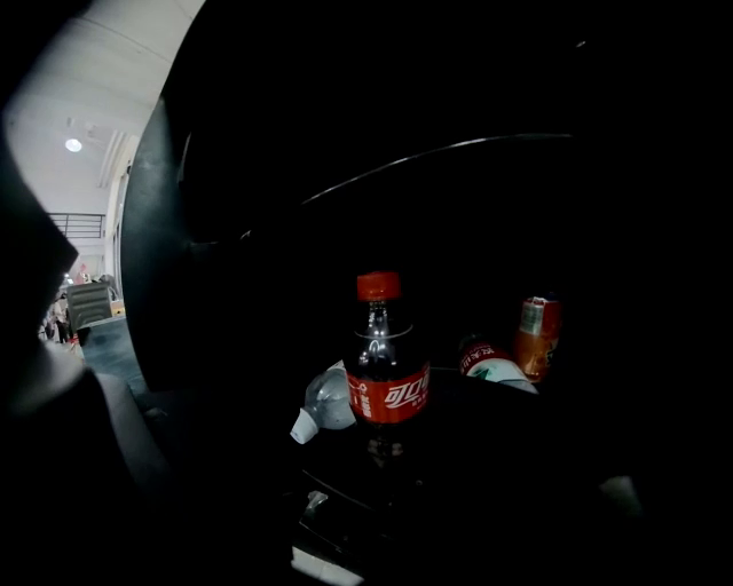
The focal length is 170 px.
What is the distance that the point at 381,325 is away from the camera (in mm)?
100

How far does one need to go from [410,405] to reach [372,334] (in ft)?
0.164

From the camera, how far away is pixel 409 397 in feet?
0.293

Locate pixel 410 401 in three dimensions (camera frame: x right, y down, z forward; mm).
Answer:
(28, 68, 89)

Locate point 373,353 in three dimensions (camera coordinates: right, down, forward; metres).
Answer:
(0.006, 0.038, 0.094)

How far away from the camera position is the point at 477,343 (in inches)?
7.36

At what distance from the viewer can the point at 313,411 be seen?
0.139 m

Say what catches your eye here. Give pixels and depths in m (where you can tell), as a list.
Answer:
- clear bottle (325, 404)
- orange can (536, 335)
- soda bottle (387, 370): 0.090 m

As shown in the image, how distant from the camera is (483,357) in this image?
153mm

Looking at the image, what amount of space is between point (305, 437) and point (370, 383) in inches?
3.93

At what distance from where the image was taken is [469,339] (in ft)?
0.699

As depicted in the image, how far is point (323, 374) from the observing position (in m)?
0.184

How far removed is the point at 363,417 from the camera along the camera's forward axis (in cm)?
10.2
